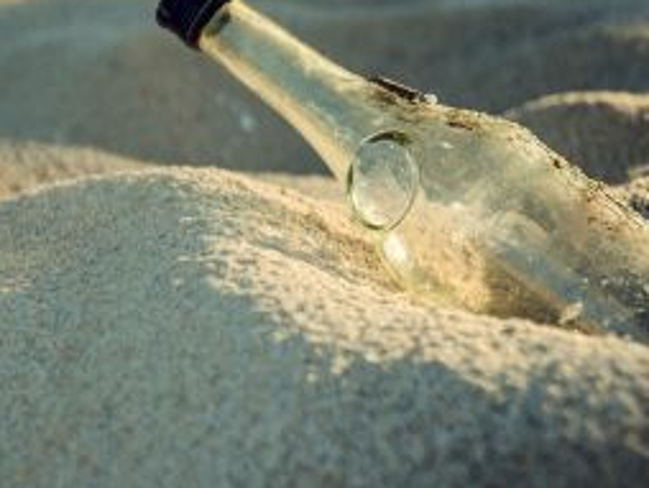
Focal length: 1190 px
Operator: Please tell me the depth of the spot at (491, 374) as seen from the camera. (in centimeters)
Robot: 25.9 centimeters
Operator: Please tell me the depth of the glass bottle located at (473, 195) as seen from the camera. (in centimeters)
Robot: 31.9 centimeters
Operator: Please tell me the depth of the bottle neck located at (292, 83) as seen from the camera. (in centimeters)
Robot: 35.9 centimeters
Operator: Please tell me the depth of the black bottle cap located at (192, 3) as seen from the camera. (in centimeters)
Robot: 34.0 centimeters
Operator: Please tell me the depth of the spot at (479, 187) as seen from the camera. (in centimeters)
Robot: 31.9 centimeters
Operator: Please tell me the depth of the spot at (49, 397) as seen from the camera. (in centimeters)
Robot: 28.0 centimeters
